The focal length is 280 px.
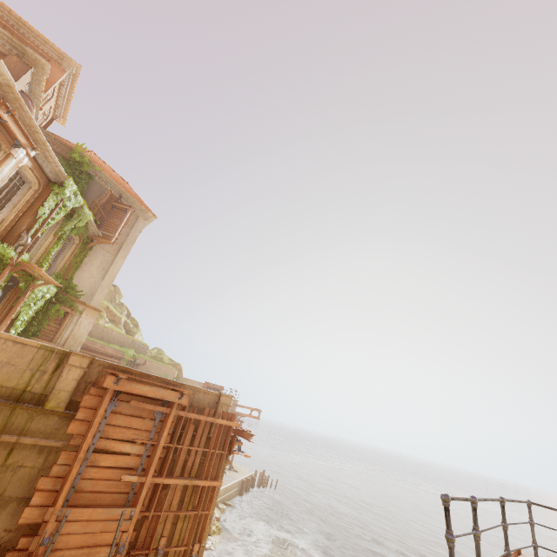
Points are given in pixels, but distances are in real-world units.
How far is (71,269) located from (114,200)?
5.69 metres

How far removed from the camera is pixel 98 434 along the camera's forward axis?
7.74m

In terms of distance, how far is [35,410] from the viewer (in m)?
7.06

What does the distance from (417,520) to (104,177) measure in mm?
58753

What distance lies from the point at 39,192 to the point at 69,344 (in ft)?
30.5

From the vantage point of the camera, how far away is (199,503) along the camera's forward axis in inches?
362

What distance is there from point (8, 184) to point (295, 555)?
27.5 metres

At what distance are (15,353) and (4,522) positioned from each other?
3775mm

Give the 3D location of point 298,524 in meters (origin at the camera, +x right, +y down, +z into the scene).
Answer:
(1.92, 24.14, 27.34)

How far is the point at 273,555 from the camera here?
18422 millimetres

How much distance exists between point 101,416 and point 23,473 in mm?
1843

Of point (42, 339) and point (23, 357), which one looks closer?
point (23, 357)

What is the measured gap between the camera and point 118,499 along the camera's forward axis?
7.80 m

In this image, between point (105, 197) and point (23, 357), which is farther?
point (105, 197)

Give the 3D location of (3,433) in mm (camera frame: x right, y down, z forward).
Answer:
(-6536, 3698, 6629)

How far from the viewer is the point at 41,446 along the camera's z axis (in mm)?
7031

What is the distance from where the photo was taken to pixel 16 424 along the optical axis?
22.3ft

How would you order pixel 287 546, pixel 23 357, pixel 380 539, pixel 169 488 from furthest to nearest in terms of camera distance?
pixel 380 539 > pixel 287 546 > pixel 169 488 > pixel 23 357

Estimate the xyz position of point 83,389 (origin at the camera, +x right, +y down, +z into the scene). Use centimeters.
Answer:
(-552, 315, 791)

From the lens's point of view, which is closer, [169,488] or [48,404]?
[48,404]

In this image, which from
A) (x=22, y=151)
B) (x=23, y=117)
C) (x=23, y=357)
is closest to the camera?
(x=23, y=357)

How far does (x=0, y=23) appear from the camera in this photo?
15.1 metres

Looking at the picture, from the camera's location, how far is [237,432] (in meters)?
11.8
